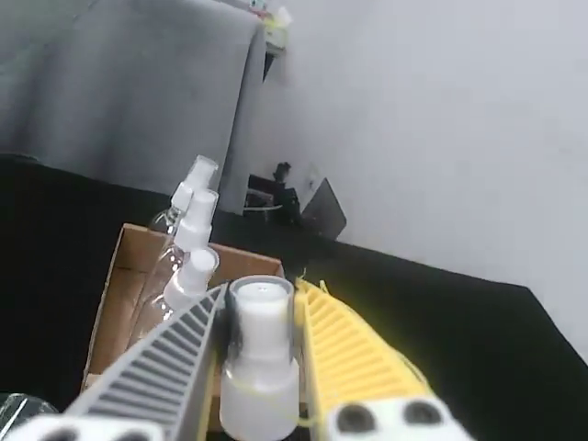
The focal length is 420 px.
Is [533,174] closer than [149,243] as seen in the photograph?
No

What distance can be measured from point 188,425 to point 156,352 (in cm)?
1.9

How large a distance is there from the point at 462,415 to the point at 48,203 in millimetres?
486

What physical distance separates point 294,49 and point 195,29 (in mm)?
1563

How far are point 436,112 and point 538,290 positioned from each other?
54.4cm

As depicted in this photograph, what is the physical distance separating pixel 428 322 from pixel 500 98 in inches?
26.13

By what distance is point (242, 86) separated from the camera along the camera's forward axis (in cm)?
71.8

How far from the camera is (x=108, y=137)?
0.684m

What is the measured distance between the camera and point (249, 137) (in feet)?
2.495

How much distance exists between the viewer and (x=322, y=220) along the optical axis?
1.454m

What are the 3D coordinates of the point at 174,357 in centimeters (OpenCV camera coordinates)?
(-2.5, 3.2, 9.4)

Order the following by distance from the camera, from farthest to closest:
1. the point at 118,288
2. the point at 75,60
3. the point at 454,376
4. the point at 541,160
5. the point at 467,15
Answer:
the point at 467,15
the point at 541,160
the point at 75,60
the point at 454,376
the point at 118,288

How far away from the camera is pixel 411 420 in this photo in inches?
2.86

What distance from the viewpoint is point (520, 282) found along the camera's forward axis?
823 millimetres

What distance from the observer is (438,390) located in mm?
451

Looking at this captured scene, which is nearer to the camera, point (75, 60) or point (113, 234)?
point (113, 234)

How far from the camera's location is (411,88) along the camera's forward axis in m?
1.245

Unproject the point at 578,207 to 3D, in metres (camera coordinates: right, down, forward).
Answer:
(0.537, -0.015, 0.763)

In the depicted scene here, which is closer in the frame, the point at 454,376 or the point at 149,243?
the point at 149,243

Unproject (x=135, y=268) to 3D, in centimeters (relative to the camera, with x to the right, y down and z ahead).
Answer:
(-14.3, 5.1, 40.4)

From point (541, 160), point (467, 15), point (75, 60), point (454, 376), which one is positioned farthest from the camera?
point (467, 15)

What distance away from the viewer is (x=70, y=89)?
635 millimetres

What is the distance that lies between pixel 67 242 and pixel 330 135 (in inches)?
50.88
